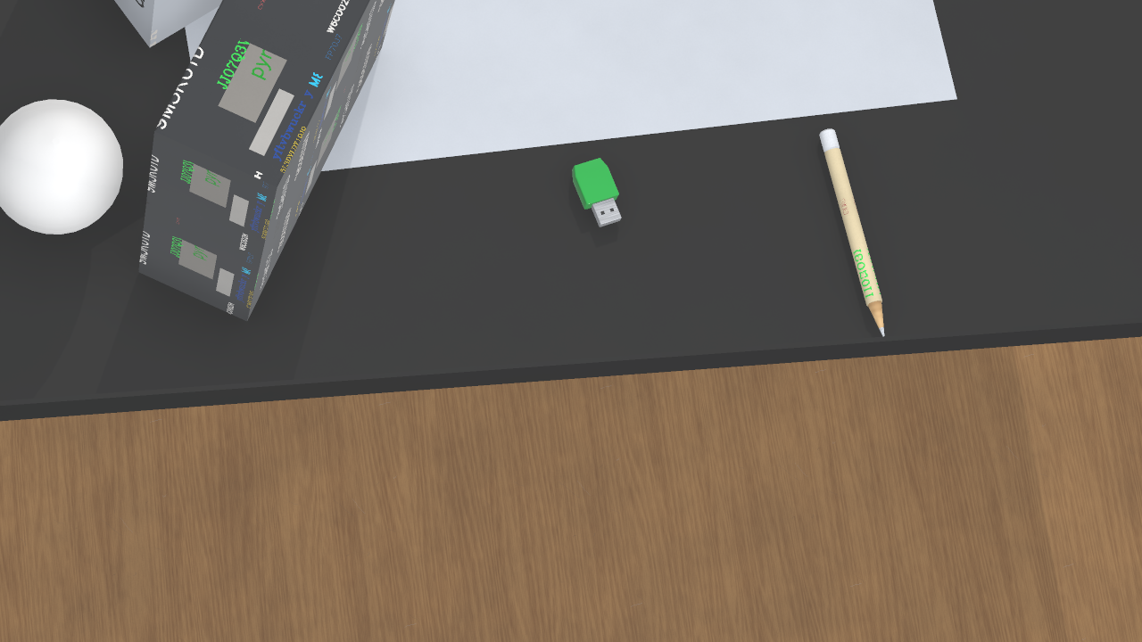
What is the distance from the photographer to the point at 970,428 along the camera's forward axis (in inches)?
95.60

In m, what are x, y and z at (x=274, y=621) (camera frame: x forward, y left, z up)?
(2.275, 0.227, -0.230)

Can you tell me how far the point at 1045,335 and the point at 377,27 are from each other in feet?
1.304

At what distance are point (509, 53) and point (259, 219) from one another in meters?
0.251

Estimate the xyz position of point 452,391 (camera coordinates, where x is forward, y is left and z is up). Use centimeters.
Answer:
(236.1, 9.4, -5.6)

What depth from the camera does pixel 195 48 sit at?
5.058 ft

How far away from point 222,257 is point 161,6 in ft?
0.488

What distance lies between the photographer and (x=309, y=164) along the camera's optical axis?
143.9 cm

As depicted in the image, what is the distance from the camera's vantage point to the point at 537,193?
60.99 inches

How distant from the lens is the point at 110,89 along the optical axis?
5.008 feet

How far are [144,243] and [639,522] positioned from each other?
37.57 inches

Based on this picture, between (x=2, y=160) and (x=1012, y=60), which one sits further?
(x=1012, y=60)

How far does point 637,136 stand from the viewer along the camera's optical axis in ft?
5.149

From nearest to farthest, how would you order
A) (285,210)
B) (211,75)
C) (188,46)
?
(211,75) → (285,210) → (188,46)

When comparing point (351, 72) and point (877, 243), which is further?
point (877, 243)

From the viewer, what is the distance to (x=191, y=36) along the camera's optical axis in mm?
1544

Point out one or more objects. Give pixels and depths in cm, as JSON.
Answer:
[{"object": "ball", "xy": [58, 167], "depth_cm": 143.9}]

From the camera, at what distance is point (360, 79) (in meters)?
1.518
